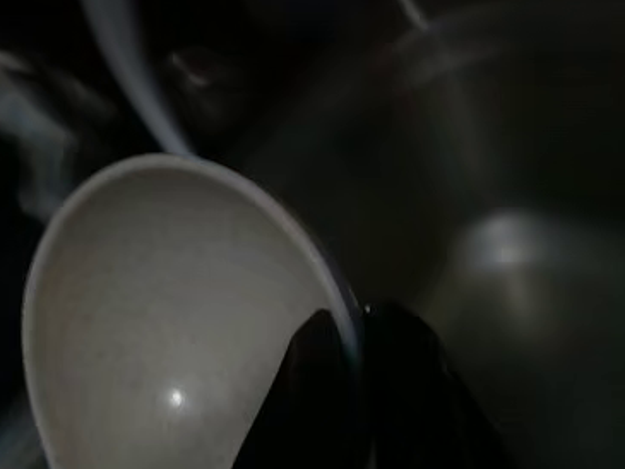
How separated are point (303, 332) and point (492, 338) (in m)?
0.46

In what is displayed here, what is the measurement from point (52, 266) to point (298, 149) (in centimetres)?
31.1

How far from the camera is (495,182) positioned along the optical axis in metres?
0.52

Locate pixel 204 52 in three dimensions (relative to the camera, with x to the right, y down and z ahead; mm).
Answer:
(-73, -124, 472)

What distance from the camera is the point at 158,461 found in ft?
0.46

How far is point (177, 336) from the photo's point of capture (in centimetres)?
14.0

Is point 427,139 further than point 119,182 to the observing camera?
Yes

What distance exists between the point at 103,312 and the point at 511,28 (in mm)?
394

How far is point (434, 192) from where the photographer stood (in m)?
0.52

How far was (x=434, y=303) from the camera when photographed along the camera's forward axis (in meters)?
0.54

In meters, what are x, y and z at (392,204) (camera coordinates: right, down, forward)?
(0.057, -0.022, 0.499)

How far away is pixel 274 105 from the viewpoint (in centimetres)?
44.8

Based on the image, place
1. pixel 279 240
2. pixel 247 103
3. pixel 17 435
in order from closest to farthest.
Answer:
1. pixel 279 240
2. pixel 17 435
3. pixel 247 103

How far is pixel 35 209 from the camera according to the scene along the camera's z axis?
324 mm

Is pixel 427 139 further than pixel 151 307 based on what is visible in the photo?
Yes

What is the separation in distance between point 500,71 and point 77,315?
390 mm

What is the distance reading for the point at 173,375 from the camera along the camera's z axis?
0.467 ft

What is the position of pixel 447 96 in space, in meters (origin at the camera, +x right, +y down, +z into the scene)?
(0.093, -0.095, 0.484)

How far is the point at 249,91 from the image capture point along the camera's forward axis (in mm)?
453

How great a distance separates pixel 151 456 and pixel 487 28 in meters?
0.41

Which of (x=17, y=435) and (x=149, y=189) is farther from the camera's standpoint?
(x=17, y=435)

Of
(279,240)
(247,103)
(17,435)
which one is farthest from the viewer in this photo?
(247,103)
